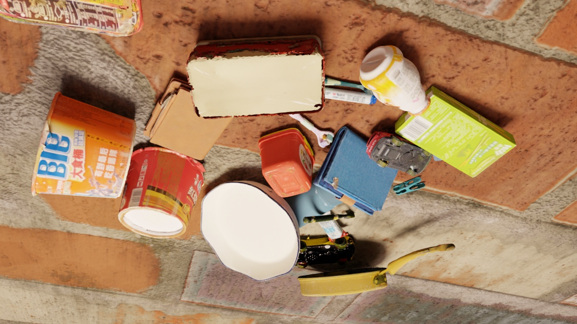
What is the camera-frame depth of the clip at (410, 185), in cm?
75.3
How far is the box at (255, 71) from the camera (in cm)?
52.3
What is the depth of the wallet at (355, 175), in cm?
67.3
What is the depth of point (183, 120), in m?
0.612
